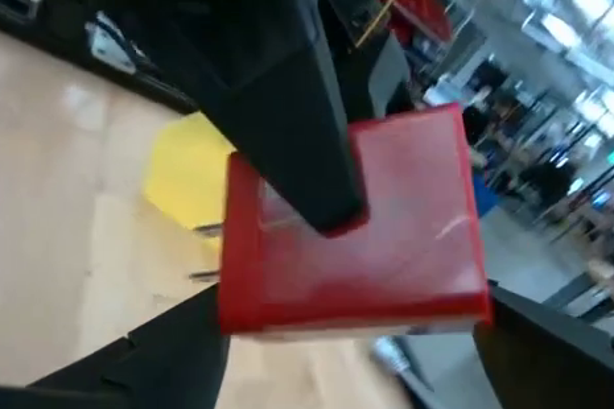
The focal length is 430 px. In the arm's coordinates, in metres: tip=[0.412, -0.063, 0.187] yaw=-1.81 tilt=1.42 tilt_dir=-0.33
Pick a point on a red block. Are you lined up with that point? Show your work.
Red block: at (391, 272)
Going straight down, the gripper lands at: (348, 298)
Gap right in the picture ~ -0.006 m, ignoring height (the point only appears right of the landing spot because of the viewpoint)
Gap up in the picture ~ -0.016 m, ignoring height (the point only appears above the landing spot because of the viewpoint)
Picture right, in the arm's axes = (cos(yaw), sin(yaw)) = (cos(-1.81), sin(-1.81)) = (-0.237, -0.972)
Picture up, in the arm's axes = (-sin(yaw), cos(yaw)) = (0.972, -0.237)
Move = gap right * picture right + gap up * picture up = -0.006 * (-0.237, -0.972) + (-0.016) * (0.972, -0.237) = (-0.014, 0.010) m
Target = tip + move = (0.412, -0.063) + (-0.014, 0.010) = (0.398, -0.053) m
Distance to move = sqrt((-0.014)**2 + 0.010**2) = 0.017 m
Lined up (within 0.02 m)? 0.017 < 0.02, so yes
